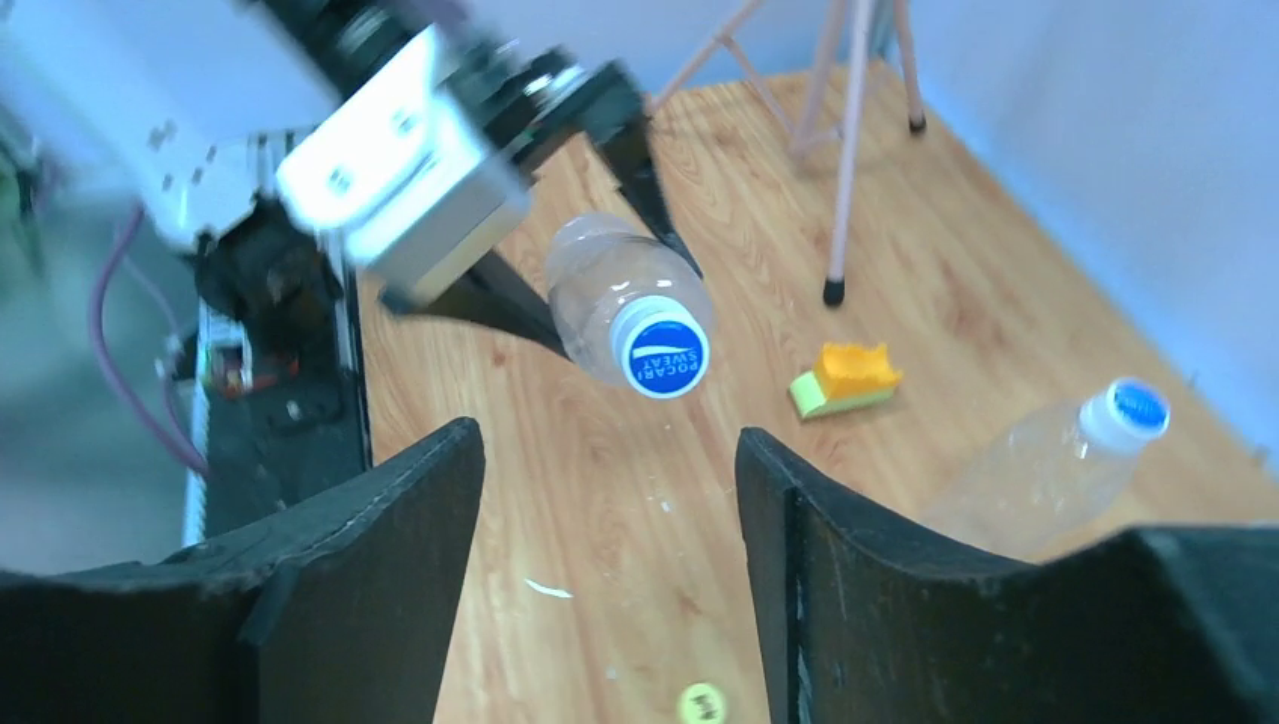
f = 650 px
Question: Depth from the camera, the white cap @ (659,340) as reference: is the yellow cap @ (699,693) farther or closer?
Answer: farther

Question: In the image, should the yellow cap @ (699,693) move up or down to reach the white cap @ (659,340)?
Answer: up

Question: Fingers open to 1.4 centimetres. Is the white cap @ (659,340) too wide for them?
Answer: Yes.

